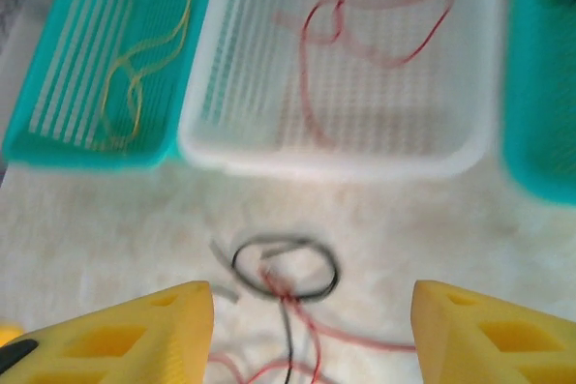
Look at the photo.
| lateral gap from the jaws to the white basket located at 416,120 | right 10.5 cm |
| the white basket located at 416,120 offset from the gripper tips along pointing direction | 28.0 cm |
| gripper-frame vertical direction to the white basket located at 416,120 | down |
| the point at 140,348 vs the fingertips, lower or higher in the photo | lower |
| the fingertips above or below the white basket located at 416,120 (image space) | below |
